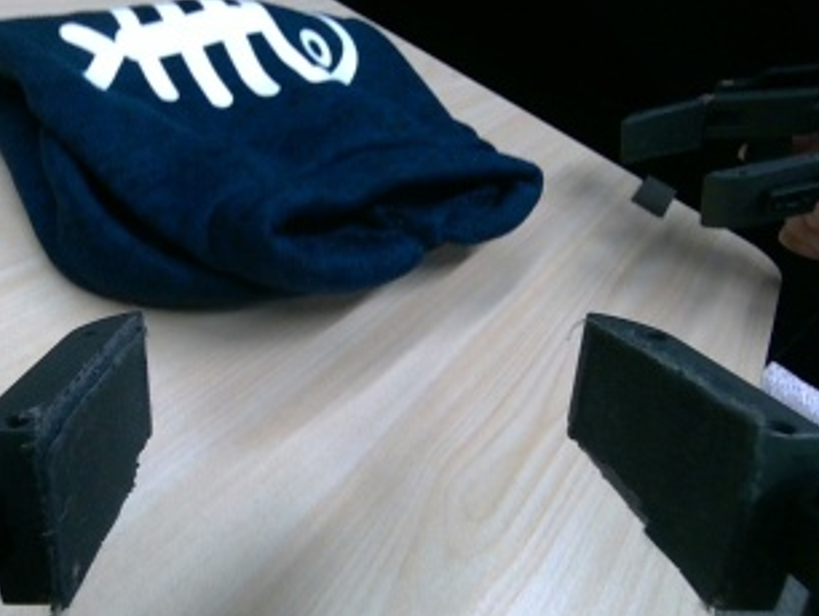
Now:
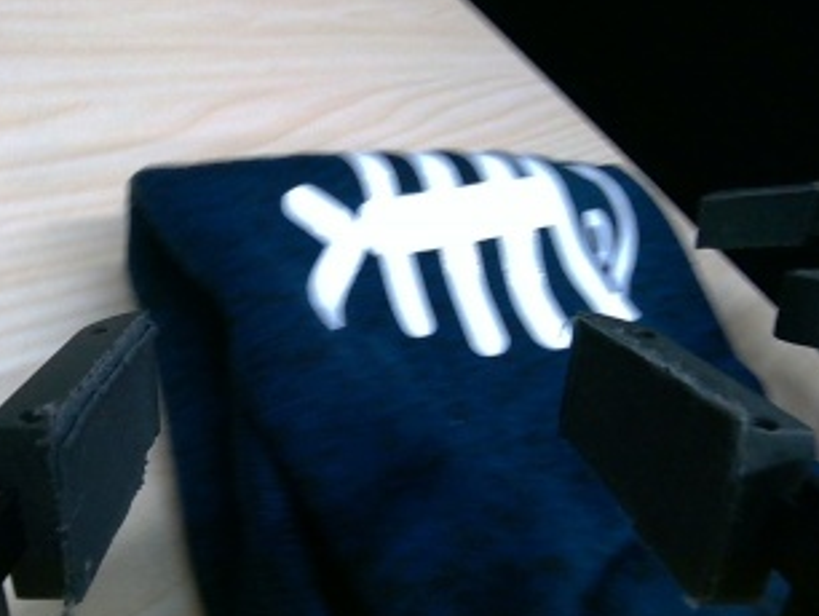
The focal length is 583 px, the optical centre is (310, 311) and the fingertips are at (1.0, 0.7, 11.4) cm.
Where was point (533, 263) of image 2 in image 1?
[250, 55]
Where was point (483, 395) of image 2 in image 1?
[219, 125]
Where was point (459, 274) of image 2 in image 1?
[193, 66]
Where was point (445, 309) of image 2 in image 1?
[187, 85]
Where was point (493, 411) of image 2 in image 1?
[227, 133]
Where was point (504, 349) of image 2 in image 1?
[232, 102]
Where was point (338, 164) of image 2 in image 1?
[98, 12]
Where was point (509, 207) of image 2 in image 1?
[225, 23]
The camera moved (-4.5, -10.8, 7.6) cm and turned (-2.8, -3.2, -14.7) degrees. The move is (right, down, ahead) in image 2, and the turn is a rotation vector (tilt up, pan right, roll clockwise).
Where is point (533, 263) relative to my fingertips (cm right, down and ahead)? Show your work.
Match in image 1: (250, 55)
Lens distortion: small
With the camera's turn undone = (250, 55) rotated by (2.8, 3.2, 14.7) degrees = (353, 18)
Shift in y = 18 - 263 = -245 px
Pixels from centre = 18 - 311 = -293 px
Depth = (focal length * move down - pixels from centre * move ahead) / shift = (583 * (-10.8) - (-293) * 7.6) / (-245) = (-6296.4 - (-2226.8)) / (-245) = -4069.6 / (-245) = 16.6 cm
Right of the camera = (x - centre x) * depth / focal length = (533 - 310) * 16.6 / 583 = 6.3 cm
Down from the camera = (y - centre y) * depth / focal length = (263 - 311) * 16.6 / 583 = -1.4 cm
Offset = (right, down, depth) - fingertips = (6.3, -1.4, 16.6) - (1.0, 0.7, 11.4) = (5.3, -2.1, 5.2) cm
Would the fingertips close on that exact spot? no
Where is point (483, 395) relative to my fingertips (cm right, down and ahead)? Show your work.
Match in image 1: (219, 125)
Lens distortion: small
With the camera's turn undone = (219, 125) rotated by (2.8, 3.2, 14.7) degrees = (305, 81)
Shift in y = 81 - 395 = -314 px
Pixels from centre = 81 - 311 = -230 px
Depth = (focal length * move down - pixels from centre * move ahead) / shift = (583 * (-10.8) - (-230) * 7.6) / (-314) = (-6296.4 - (-1748)) / (-314) = -4548.4 / (-314) = 14.5 cm
Right of the camera = (x - centre x) * depth / focal length = (483 - 310) * 14.5 / 583 = 4.3 cm
Down from the camera = (y - centre y) * depth / focal length = (395 - 311) * 14.5 / 583 = 2.1 cm
Offset = (right, down, depth) - fingertips = (4.3, 2.1, 14.5) - (1.0, 0.7, 11.4) = (3.3, 1.4, 3.1) cm
Would the fingertips close on that exact spot? no
